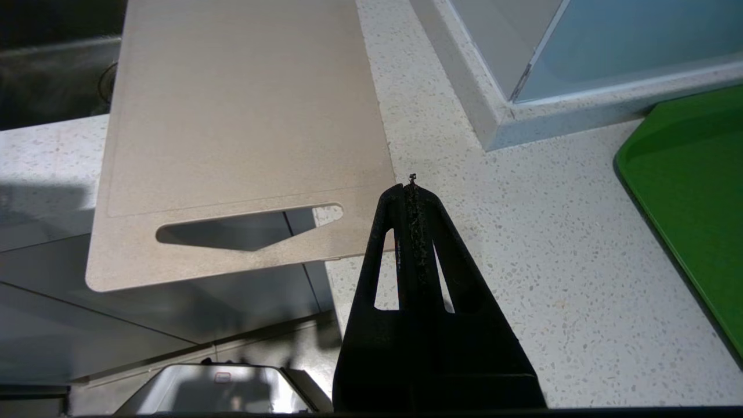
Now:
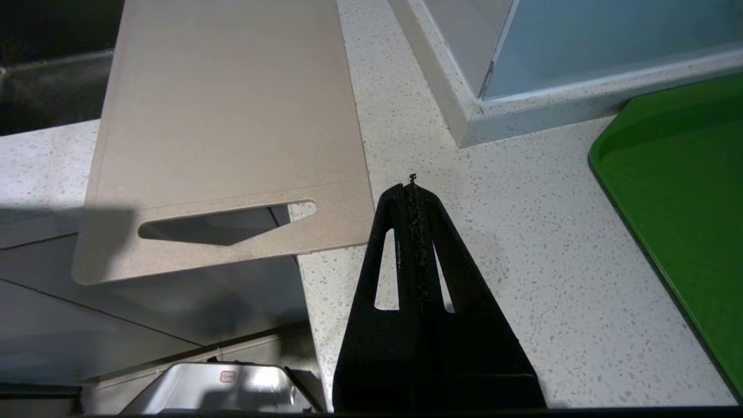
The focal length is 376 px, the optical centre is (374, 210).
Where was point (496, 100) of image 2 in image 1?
[527, 103]
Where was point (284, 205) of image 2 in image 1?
[309, 209]
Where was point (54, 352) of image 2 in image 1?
[46, 352]
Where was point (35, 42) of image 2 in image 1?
[23, 27]
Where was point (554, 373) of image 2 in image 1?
[589, 382]
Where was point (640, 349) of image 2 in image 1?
[672, 358]
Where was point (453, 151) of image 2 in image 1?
[479, 154]
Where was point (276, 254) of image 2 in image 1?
[304, 260]
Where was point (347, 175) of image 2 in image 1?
[374, 177]
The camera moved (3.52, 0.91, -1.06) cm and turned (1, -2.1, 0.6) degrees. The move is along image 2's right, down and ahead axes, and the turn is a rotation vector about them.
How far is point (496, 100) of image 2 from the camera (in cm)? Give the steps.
Match in image 1: (527, 103)
Lens distortion: small
Corrected for the turn = (527, 103) rotated by (-1, 2.1, -0.6) degrees = (541, 107)
Disparity in x = 541 - 496 = 45 px
Pixels from centre = 541 - 374 = 167 px
Depth = (focal length * move right - pixels from centre * move ahead) / disparity = (376 * 3.52 - 167 * (-1.06)) / 45 = (1323.52 - (-177.02)) / 45 = 1500.54 / 45 = 33.3 cm
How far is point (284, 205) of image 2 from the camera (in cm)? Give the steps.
Match in image 1: (309, 209)
Lens distortion: small
Corrected for the turn = (309, 209) rotated by (-1, 2.1, -0.6) degrees = (323, 216)
Disparity in x = 323 - 284 = 39 px
Pixels from centre = 323 - 374 = -51 px
Depth = (focal length * move right - pixels from centre * move ahead) / disparity = (376 * 3.52 - (-51) * (-1.06)) / 39 = (1323.52 - 54.06) / 39 = 1269.46 / 39 = 32.6 cm
